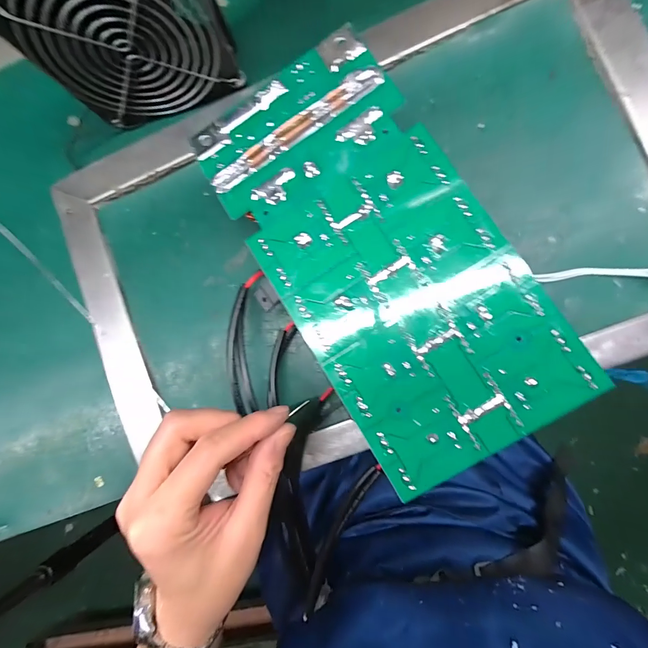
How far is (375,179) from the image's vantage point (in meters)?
0.203

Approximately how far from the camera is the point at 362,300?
199mm

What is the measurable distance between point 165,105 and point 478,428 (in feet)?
1.044

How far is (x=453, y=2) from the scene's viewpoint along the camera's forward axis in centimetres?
25.0

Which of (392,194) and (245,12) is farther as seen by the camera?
(245,12)

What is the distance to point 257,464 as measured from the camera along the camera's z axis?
0.585 feet

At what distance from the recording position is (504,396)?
183 millimetres

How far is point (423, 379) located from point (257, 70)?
26.7 cm

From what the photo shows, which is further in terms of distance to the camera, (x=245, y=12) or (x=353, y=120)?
(x=245, y=12)

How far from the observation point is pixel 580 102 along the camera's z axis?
239mm

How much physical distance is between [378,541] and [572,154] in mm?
340

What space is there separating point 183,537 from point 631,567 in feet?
4.177

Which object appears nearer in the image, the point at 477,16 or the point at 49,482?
the point at 477,16

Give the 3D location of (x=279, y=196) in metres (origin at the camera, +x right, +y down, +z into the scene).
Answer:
(-0.028, -0.080, 0.209)

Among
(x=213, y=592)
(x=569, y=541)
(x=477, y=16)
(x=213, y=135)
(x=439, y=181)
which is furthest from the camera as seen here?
(x=569, y=541)

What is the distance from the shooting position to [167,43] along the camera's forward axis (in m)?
0.219

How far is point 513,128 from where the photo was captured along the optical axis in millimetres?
245

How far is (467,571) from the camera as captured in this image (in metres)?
0.253

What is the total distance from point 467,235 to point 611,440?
1082mm

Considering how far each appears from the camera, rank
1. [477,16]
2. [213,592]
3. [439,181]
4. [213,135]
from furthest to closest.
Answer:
[477,16], [213,135], [439,181], [213,592]

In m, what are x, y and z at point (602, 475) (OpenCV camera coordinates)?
(0.763, 0.414, 0.915)

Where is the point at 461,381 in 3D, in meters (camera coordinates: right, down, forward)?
(0.077, 0.032, 0.188)
